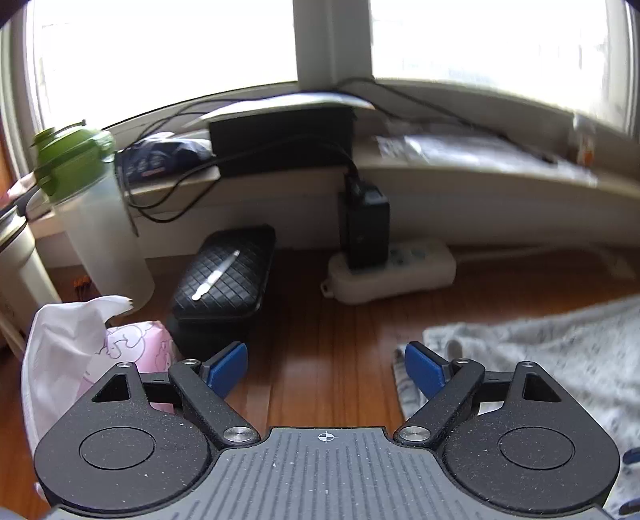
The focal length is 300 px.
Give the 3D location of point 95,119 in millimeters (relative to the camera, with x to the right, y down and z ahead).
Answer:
(-403, -270, 352)

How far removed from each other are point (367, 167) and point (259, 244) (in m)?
0.122

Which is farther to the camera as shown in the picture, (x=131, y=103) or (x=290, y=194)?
(x=131, y=103)

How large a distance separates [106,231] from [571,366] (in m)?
0.446

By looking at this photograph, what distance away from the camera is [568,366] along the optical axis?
0.195 m

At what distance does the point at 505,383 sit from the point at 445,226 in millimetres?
270

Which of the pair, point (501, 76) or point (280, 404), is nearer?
point (280, 404)

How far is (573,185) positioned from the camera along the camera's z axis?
0.823 ft

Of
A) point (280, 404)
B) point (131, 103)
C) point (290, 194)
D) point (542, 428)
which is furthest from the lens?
point (131, 103)

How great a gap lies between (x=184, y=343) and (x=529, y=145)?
490 millimetres

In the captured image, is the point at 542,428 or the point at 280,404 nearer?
the point at 542,428

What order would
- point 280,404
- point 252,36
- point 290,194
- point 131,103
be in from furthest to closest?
point 131,103
point 252,36
point 290,194
point 280,404

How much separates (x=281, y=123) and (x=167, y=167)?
0.453 feet

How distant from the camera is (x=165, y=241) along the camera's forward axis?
1.126ft

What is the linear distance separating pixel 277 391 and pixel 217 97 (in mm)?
387

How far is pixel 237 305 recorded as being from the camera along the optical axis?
215 millimetres

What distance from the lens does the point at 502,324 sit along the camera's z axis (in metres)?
0.235

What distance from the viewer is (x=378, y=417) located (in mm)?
197

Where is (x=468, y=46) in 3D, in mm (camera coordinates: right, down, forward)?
(196, -316, 290)

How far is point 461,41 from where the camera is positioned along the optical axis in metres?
0.286

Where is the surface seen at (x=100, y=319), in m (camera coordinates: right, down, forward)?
(-0.149, 0.029, 0.155)

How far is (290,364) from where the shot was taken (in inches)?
9.32

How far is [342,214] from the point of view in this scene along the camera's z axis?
26.5 centimetres
